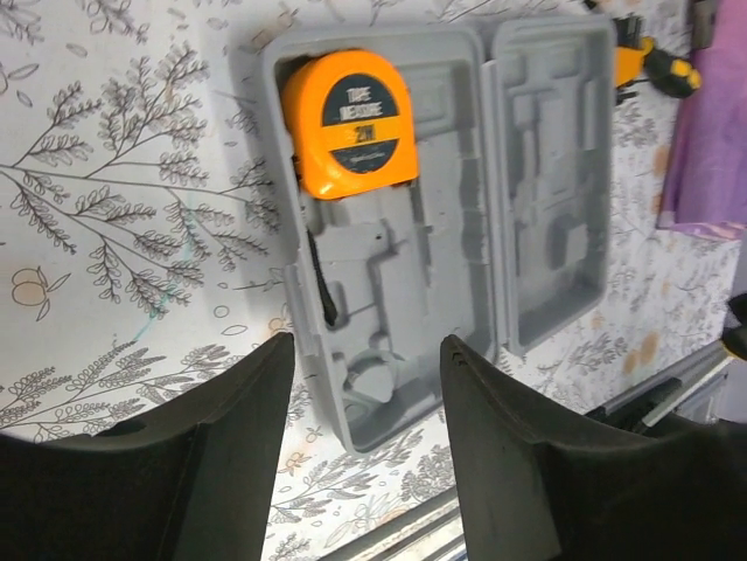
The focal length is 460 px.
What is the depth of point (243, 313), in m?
0.207
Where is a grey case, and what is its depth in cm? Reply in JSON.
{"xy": [486, 251], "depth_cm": 26.6}
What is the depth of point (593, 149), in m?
0.318
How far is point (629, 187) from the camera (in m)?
0.392
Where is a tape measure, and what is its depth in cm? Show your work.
Pixel: (346, 102)
Opposite edges: (334, 52), (365, 190)
Span in the image = sqrt((365 - 334)^2 + (190 - 52)^2) = 141 px
Physical span: about 5.6 cm
Depth = focal length * physical span / span in the image = 460 * 5.6 / 141 = 18.3 cm
